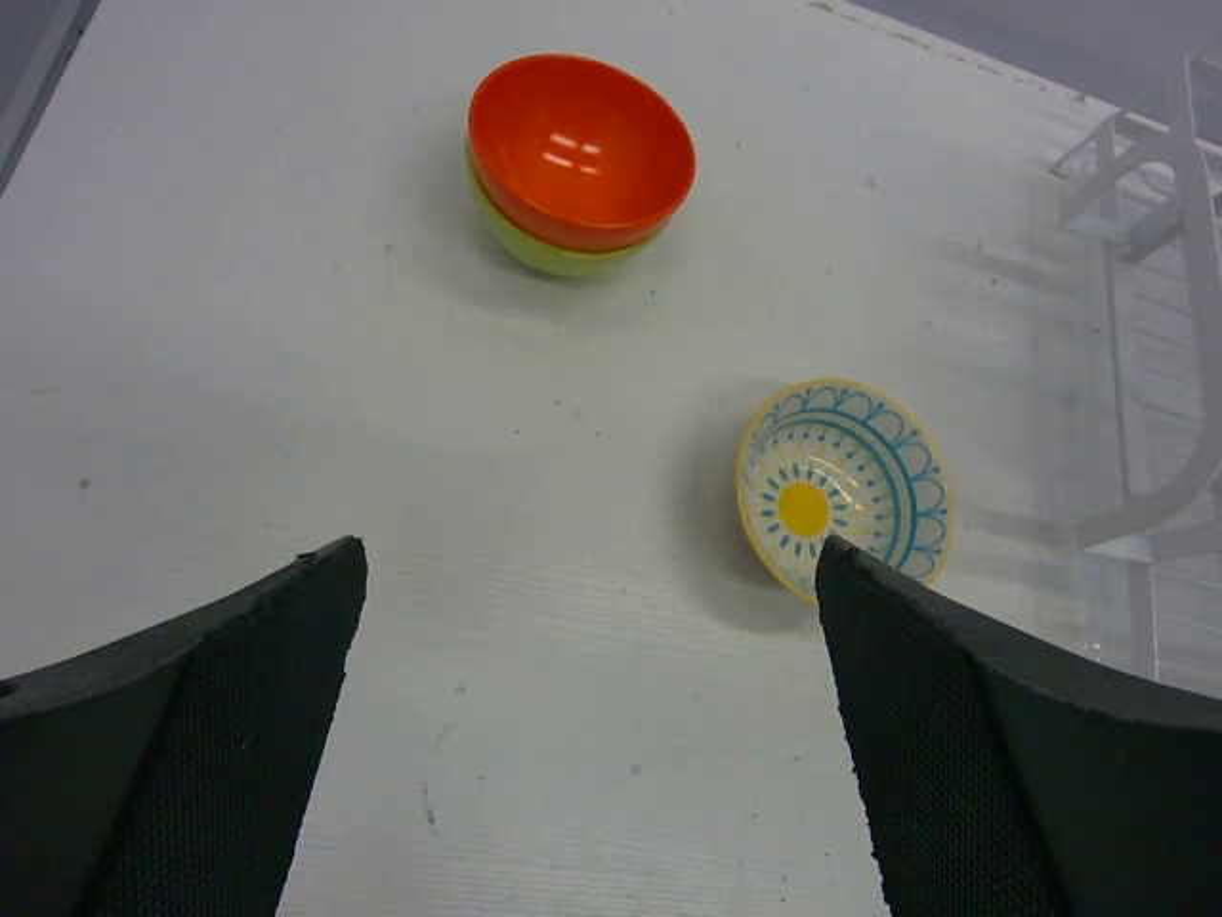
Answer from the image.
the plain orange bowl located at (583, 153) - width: 11.0 cm
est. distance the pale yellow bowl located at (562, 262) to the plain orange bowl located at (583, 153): 6.9 cm
